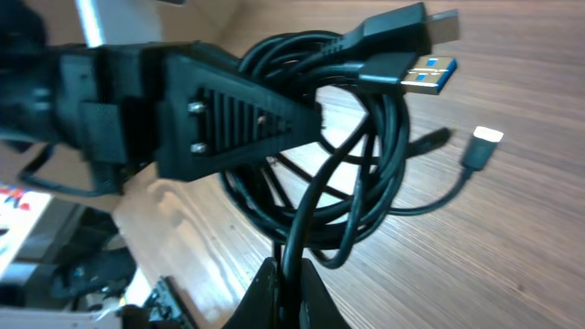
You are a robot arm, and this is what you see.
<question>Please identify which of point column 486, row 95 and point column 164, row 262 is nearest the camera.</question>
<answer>Point column 486, row 95</answer>
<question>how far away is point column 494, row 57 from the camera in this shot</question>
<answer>About 425 mm</answer>
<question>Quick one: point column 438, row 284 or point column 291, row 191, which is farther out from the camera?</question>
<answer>Point column 291, row 191</answer>
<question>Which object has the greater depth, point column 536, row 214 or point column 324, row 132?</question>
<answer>Point column 324, row 132</answer>
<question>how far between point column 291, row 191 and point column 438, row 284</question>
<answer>About 276 mm</answer>
